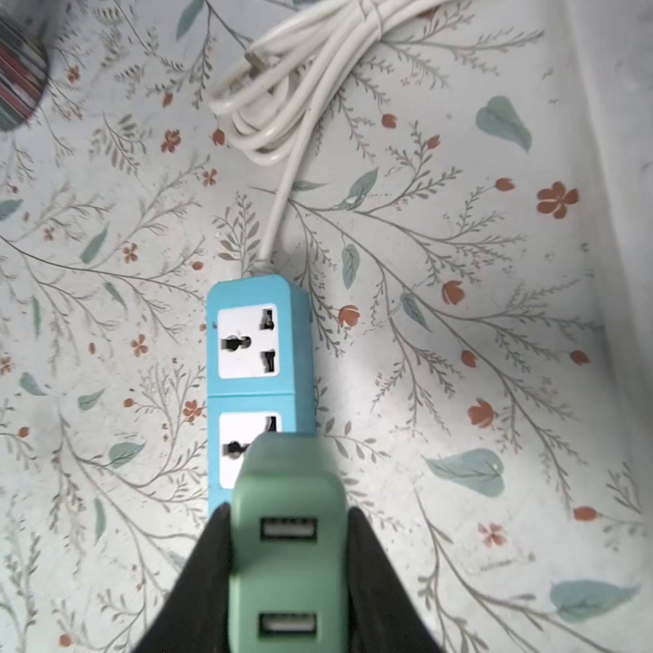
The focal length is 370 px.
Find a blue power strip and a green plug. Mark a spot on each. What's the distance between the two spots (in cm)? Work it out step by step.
Blue power strip: pixel (246, 393), depth ≈ 18.3 cm
Green plug: pixel (289, 599), depth ≈ 7.5 cm
Difference across the image ≈ 2.9 cm
Depth difference = 18.3 − 7.5 = 10.8 cm
Total distance = √(difference across the image² + depth difference²) = √(2.9² + 10.8²) = 11.2 cm
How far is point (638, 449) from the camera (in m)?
0.147
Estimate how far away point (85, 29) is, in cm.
30.7
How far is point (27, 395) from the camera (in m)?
0.278
